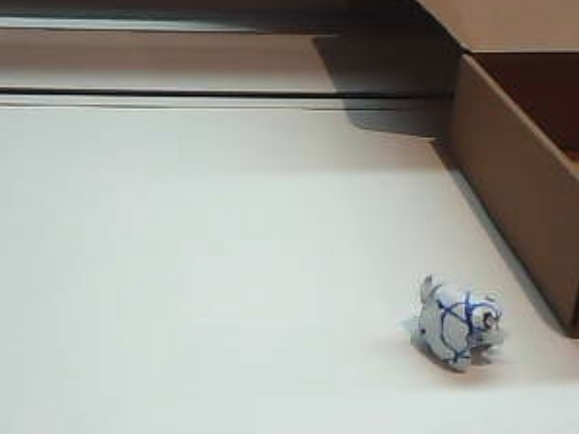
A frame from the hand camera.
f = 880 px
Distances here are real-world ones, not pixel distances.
Find the distance between point (388,155) and point (316,136).
Best guess: 4.8 cm.
Find the distance between point (200,196) and point (467,279).
Best guess: 15.1 cm.
Find the distance between point (109,276) and point (339,84).
Best guess: 28.4 cm.
